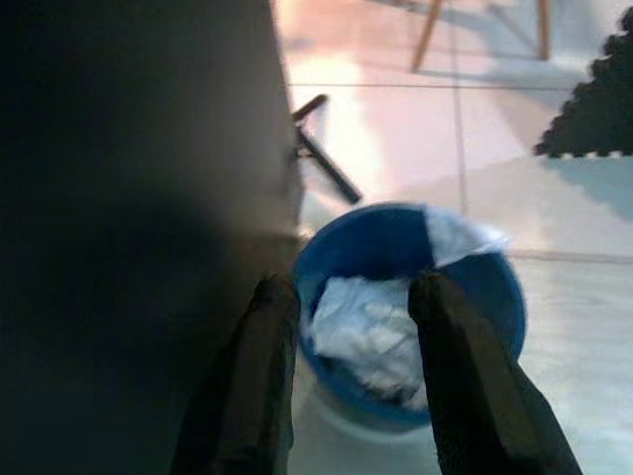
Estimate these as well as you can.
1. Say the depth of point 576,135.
91.2cm
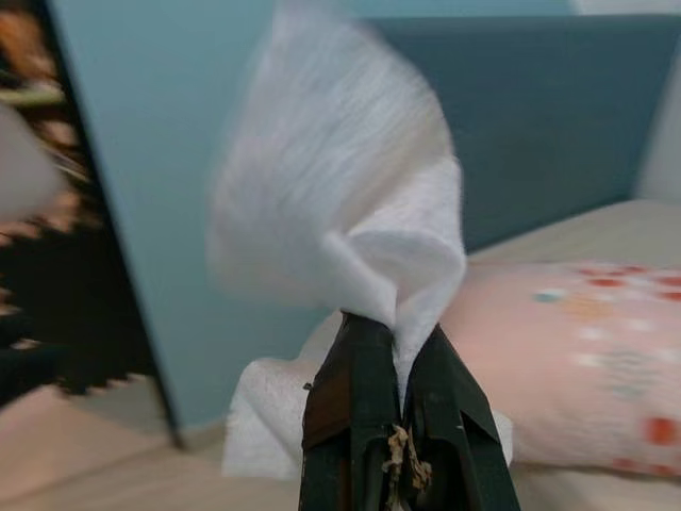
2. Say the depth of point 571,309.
50.3cm
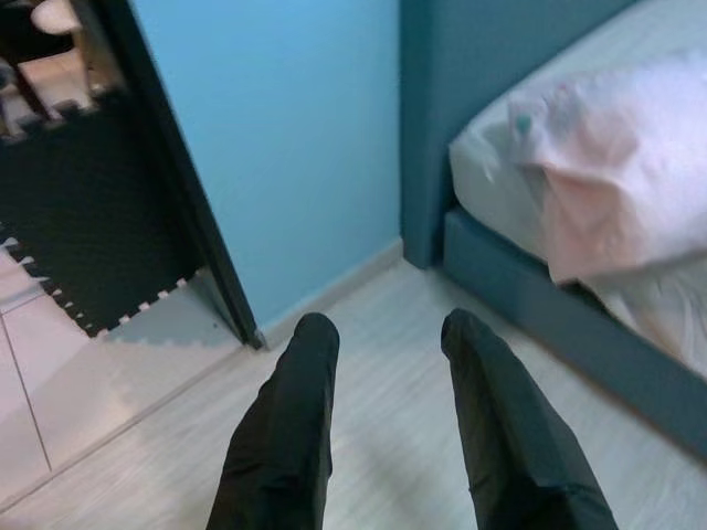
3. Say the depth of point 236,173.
71.7cm
